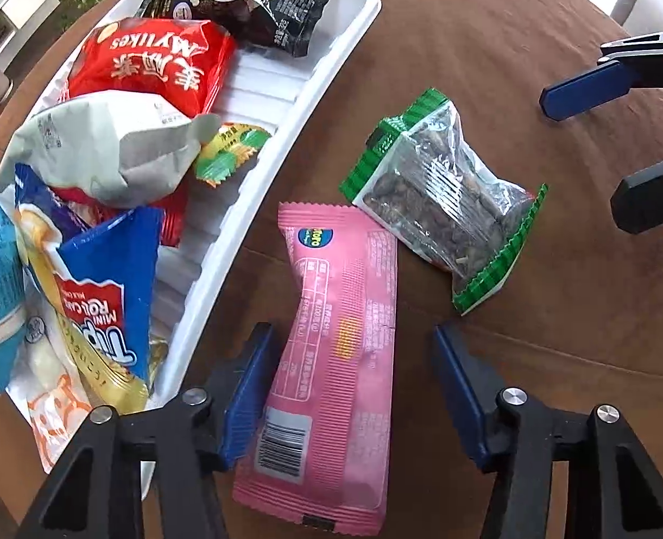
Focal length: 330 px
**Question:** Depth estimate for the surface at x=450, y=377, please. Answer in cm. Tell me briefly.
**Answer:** It's 9.4 centimeters away.

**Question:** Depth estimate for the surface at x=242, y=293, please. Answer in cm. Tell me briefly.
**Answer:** It's 13.7 centimeters away.

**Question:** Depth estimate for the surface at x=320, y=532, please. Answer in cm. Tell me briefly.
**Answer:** It's 11.7 centimeters away.

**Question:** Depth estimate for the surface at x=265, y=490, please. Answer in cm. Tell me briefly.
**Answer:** It's 9.2 centimeters away.

